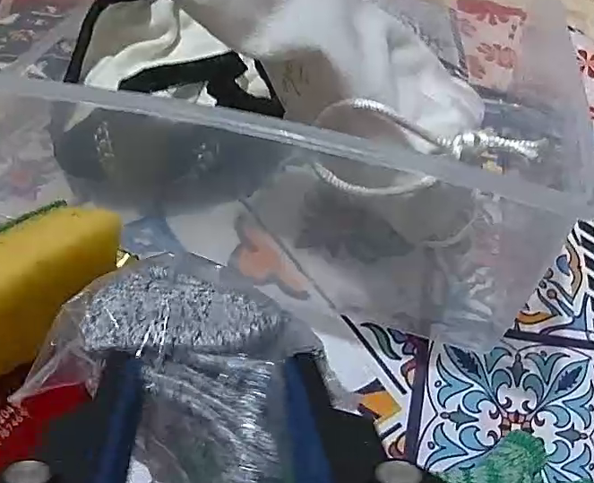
> need distance the spot at column 371, row 132 to the spot at column 290, row 4
Give it in mm. Reply in plain English.
Straight line: 41 mm.
> Which has more distance from the camera: the spot at column 587, row 55 or the spot at column 371, row 132? Reply in plain English.
Farther: the spot at column 587, row 55
> I need the actual distance from the spot at column 105, row 133 to the spot at column 459, row 450, not the on-screen one. Give it in mm. Reply in plain English.
It's about 137 mm.
> Which of the spot at column 105, row 133 and the spot at column 224, row 239 is at the front, depth-wise? Reply in plain English.
It looks like the spot at column 105, row 133 is nearer.
> Range to the spot at column 290, row 4? Give it in mm. Reply in plain English.
About 139 mm.
